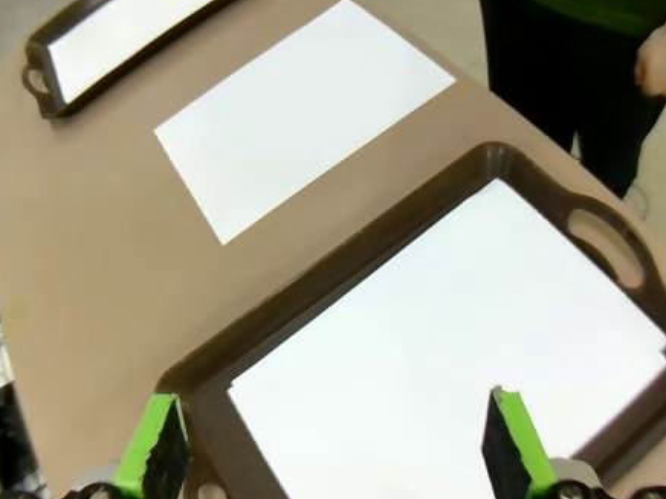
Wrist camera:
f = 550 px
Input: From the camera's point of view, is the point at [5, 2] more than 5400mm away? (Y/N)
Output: N
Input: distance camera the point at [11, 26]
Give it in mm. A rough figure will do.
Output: 2981mm
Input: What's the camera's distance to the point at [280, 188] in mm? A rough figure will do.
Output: 547mm
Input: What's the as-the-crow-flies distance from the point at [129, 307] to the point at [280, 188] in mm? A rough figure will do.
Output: 197mm
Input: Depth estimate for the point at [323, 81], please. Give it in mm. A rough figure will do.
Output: 599mm
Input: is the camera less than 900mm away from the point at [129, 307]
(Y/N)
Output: Y
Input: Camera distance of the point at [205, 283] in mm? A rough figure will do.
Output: 523mm
